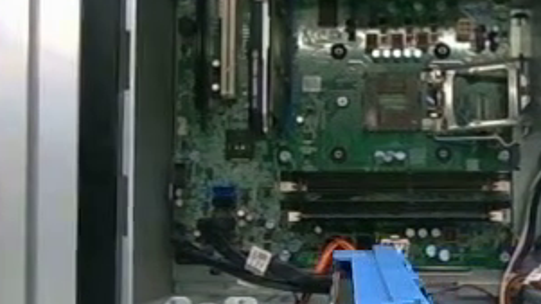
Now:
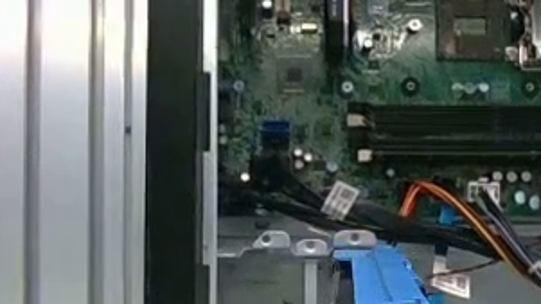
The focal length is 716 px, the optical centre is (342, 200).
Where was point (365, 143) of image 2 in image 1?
[298, 204]
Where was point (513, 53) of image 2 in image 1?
[428, 124]
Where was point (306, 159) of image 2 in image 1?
[248, 218]
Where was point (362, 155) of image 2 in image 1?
[291, 216]
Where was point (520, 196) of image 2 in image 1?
[431, 250]
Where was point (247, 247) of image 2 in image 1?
out of view
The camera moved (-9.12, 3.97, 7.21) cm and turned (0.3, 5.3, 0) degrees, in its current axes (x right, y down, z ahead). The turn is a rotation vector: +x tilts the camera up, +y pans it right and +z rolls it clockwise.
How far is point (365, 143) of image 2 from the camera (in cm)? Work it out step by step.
Match in image 1: (298, 204)
Lens distortion: small
With the camera's turn undone = (298, 204) rotated by (-0.3, -5.3, 0) degrees = (231, 208)
Parallax in x = 231 − 365 = -134 px
Pixels from centre = 231 − 342 = -111 px
Depth = (focal length × move right − pixels from centre × move ahead) / parallax = (716 × (-9.12) − (-111) × 7.21) / (-134) = (-6529.92 − (-800.31)) / (-134) = -5729.61 / (-134) = 42.8 cm
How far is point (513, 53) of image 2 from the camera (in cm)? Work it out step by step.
Match in image 1: (428, 124)
Lens distortion: small
With the camera's turn undone = (428, 124) rotated by (-0.3, -5.3, 0) degrees = (361, 128)
Parallax in x = 361 − 513 = -152 px
Pixels from centre = 361 − 342 = 19 px
Depth = (focal length × move right − pixels from centre × move ahead) / parallax = (716 × (-9.12) − 19 × 7.21) / (-152) = (-6529.92 − 136.99) / (-152) = -6666.91 / (-152) = 43.9 cm
